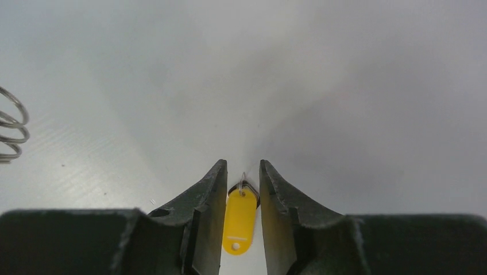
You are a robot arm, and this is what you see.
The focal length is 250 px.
Input: How far to the side of the end effector does the coil lie (cm)? Number only. Positive means right.
Output: -17.2
Input: How far in front of the tool tip does the coil sit along the gripper's axis, ignoring sideways offset (cm)? Number only.
Output: 4.2
